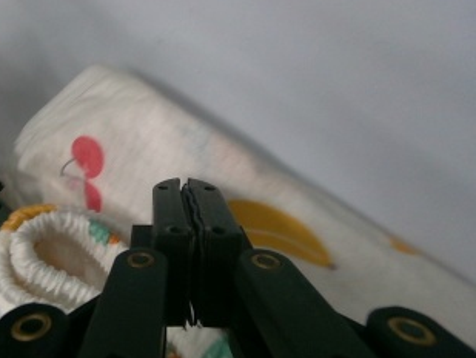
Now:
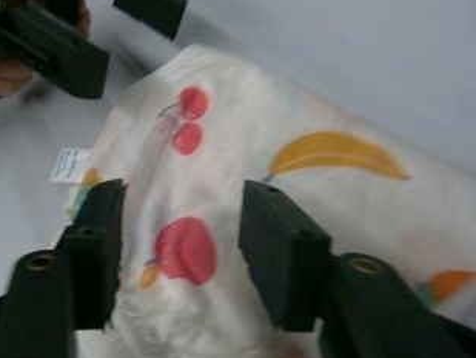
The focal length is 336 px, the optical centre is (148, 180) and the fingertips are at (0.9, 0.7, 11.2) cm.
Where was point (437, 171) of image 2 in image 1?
[369, 261]
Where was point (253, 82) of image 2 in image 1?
[156, 127]
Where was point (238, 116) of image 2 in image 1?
[142, 174]
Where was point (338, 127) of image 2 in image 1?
[256, 194]
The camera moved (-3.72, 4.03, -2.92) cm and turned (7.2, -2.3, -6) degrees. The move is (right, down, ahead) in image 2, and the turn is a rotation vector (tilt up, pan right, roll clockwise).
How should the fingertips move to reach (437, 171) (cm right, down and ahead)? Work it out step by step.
In image 1: (369, 261)
Lens distortion: small
With the camera's turn undone = (369, 261) rotated by (-7.2, 2.3, 6) degrees = (387, 336)
Disparity in y = 336 − 171 = 165 px
Pixels from centre = 336 − 180 = 156 px
Depth = (focal length × move down − pixels from centre × move ahead) / disparity = (336 × 4.03 − 156 × (-2.92)) / 165 = (1354.08 − (-455.52)) / 165 = 1809.6 / 165 = 11.0 cm
Right of the camera = (x − centre x) × depth / focal length = (437 − 148) × 11.0 / 336 = 9.5 cm
Down from the camera = (y − centre y) × depth / focal length = (171 − 180) × 11.0 / 336 = -0.3 cm
From the fingertips = (right, down, depth) − fingertips = (9.5, -0.3, 11.0) − (0.9, 0.7, 11.2) = (8.6, -1.0, -0.2) cm
Would the fingertips close on that exact spot? no
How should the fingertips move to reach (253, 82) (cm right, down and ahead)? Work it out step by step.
In image 1: (156, 127)
Lens distortion: small
With the camera's turn undone = (156, 127) rotated by (-7.2, 2.3, 6) degrees = (173, 171)
Disparity in y = 171 − 82 = 89 px
Pixels from centre = 171 − 180 = -9 px
Depth = (focal length × move down − pixels from centre × move ahead) / disparity = (336 × 4.03 − (-9) × (-2.92)) / 89 = (1354.08 − 26.28) / 89 = 1327.8 / 89 = 14.9 cm
Right of the camera = (x − centre x) × depth / focal length = (253 − 148) × 14.9 / 336 = 4.7 cm
Down from the camera = (y − centre y) × depth / focal length = (82 − 180) × 14.9 / 336 = -4.3 cm
From the fingertips = (right, down, depth) − fingertips = (4.7, -4.3, 14.9) − (0.9, 0.7, 11.2) = (3.8, -5.0, 3.7) cm
Would the fingertips close on that exact spot? no
